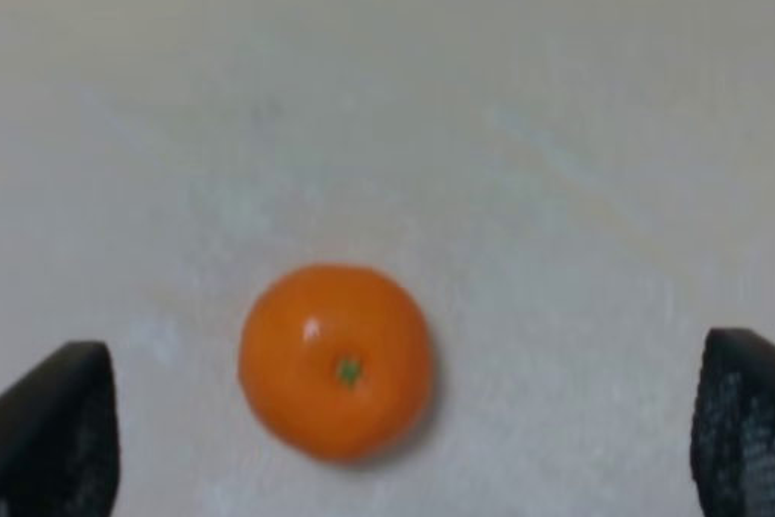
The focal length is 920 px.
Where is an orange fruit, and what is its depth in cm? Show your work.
Position in the image: (336, 356)
Endpoints: (335, 265), (335, 459)
Span in pixels = 459 − 265 = 194 px
Physical span ≈ 7.1 cm
Depth = focal length × physical span ÷ span in pixels = 920 × 7.1 ÷ 194 = 33.7 cm
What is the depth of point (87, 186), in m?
0.370
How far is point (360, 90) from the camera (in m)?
0.388
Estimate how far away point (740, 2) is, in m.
0.418
